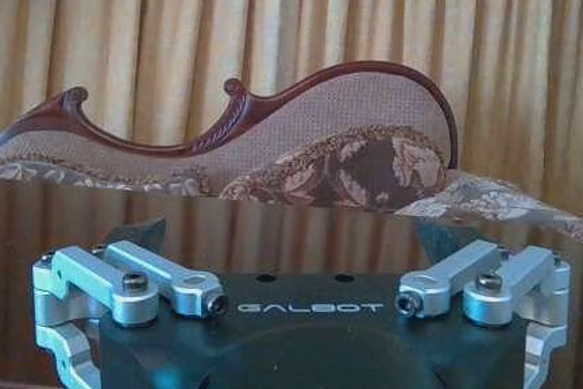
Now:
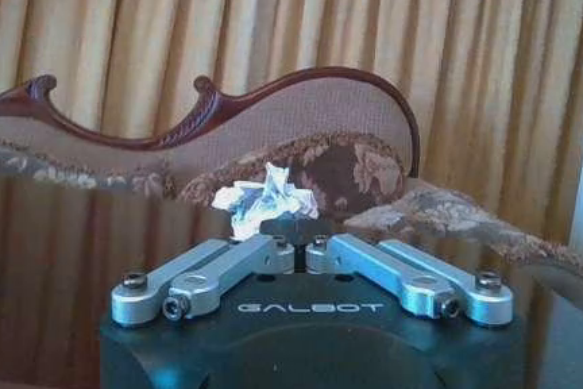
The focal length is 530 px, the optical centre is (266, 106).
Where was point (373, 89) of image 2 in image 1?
[405, 81]
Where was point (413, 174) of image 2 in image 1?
[452, 166]
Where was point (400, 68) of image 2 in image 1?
[430, 59]
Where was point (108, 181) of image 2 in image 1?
[145, 189]
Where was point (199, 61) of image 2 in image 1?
[226, 65]
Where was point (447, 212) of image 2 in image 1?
[494, 201]
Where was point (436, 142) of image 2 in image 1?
[472, 133]
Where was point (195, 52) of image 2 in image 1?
[221, 56]
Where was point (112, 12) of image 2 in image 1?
[137, 22]
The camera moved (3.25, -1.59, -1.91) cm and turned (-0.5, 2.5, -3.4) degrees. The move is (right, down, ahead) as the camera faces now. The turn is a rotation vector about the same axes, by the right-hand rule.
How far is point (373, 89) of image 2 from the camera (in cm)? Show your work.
In image 1: (405, 81)
Lens distortion: small
With the camera's turn undone = (405, 81) rotated by (0.5, -2.5, 3.4) degrees = (382, 84)
Parallax in x = 382 − 373 = 9 px, too small to triangulate
Estimated depth ≈ 190.8 cm
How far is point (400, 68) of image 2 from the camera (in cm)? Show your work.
In image 1: (430, 59)
Lens distortion: small
With the camera's turn undone = (430, 59) rotated by (0.5, -2.5, 3.4) degrees = (408, 64)
Parallax in x = 408 − 400 = 8 px, too small to triangulate
Estimated depth ≈ 249.5 cm
